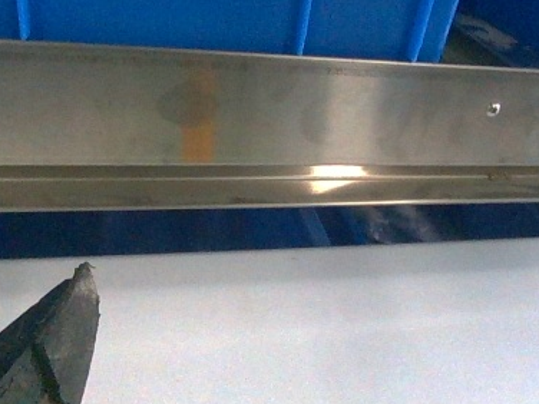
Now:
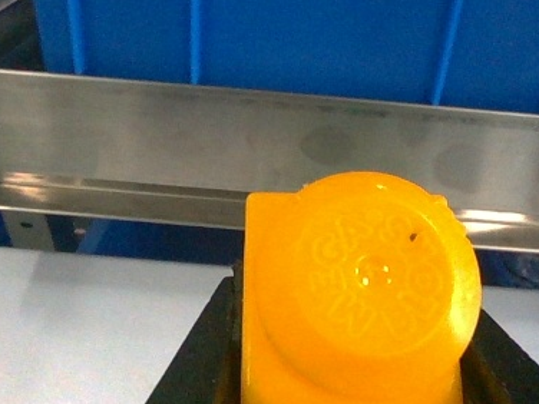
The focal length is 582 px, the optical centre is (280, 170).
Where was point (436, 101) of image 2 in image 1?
[300, 51]
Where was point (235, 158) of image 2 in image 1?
[82, 126]
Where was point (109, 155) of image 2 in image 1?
out of view
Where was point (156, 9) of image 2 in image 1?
out of view
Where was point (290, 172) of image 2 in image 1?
[147, 139]
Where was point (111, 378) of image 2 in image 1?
out of view
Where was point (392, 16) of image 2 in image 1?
out of view
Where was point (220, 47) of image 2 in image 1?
out of view
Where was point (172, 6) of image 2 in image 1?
out of view
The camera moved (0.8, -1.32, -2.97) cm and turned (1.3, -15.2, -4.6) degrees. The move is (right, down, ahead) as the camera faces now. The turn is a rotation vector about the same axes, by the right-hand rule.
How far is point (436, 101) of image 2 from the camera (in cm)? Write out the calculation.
Match in image 1: (300, 51)
Lens distortion: small
Corrected for the turn = (300, 51) rotated by (-1.3, 15.2, 4.6) degrees = (469, 68)
Disparity in x = 469 - 436 = 33 px
Pixels from centre = 469 - 280 = 189 px
Depth = (focal length × move right - pixels from centre × move ahead) / disparity = (582 × 0.8 - 189 × (-2.97)) / 33 = (465.6 - (-561.33)) / 33 = 1026.93 / 33 = 31.1 cm
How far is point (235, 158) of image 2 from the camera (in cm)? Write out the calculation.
Match in image 1: (82, 126)
Lens distortion: small
Corrected for the turn = (82, 126) rotated by (-1.3, 15.2, 4.6) degrees = (247, 132)
Disparity in y = 132 - 158 = -26 px
Pixels from centre = 132 - 170 = -38 px
Depth = (focal length × move down - pixels from centre × move ahead) / disparity = (582 × (-1.32) - (-38) × (-2.97)) / (-26) = (-768.24 - 112.86) / (-26) = -881.1 / (-26) = 33.9 cm
